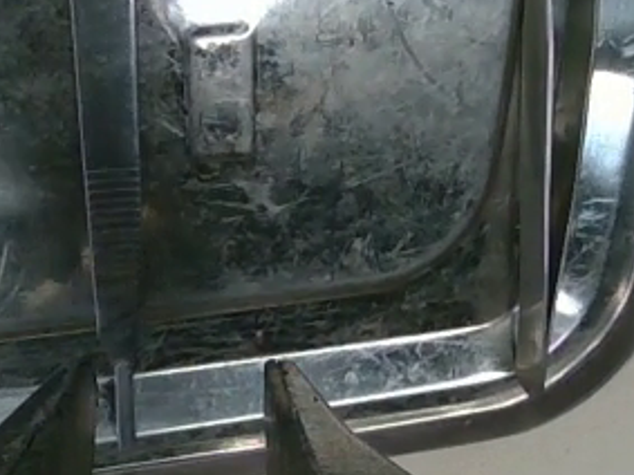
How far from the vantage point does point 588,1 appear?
16.1cm

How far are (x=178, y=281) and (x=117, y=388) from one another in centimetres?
2.7

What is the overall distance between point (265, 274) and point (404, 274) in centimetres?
3.0

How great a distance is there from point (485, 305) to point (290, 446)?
95 mm

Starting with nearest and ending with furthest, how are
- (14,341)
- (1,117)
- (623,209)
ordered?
(1,117) → (14,341) → (623,209)

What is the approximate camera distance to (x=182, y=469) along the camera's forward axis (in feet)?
0.606

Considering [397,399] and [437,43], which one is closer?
[437,43]

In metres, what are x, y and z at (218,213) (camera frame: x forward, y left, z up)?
(0.162, 0.019, 0.004)

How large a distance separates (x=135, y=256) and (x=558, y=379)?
99mm

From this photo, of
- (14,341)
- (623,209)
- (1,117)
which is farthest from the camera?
(623,209)

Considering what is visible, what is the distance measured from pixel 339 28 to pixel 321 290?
53 mm

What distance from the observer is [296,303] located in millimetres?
177

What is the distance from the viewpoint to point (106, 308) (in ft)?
0.537

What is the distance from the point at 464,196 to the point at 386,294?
0.026 metres

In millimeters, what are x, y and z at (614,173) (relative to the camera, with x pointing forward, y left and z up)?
(178, -58, 13)

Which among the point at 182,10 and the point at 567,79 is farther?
the point at 567,79

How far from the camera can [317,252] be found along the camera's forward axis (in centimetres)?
17.2

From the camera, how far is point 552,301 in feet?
0.628

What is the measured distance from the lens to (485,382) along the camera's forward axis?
198 millimetres

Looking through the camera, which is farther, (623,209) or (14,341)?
(623,209)

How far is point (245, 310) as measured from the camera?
0.571 ft

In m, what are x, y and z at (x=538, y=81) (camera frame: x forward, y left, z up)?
(0.167, -0.041, 0.029)

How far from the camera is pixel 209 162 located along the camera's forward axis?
0.511 feet
